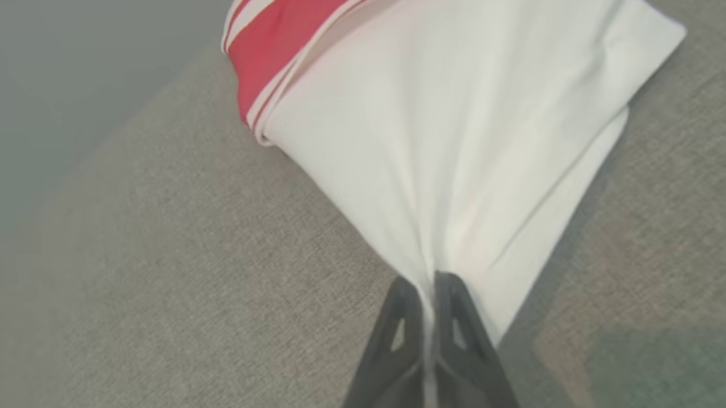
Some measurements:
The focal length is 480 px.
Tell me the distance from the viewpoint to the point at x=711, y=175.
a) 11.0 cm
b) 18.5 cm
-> a)
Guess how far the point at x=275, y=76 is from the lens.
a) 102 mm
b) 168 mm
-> b)
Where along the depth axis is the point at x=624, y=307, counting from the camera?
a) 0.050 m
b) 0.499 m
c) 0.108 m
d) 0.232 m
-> c)
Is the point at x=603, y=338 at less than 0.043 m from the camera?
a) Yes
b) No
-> b)
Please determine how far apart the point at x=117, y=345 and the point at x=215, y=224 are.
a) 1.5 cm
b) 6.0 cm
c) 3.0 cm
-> b)
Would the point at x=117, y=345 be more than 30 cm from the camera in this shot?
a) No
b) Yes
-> a)
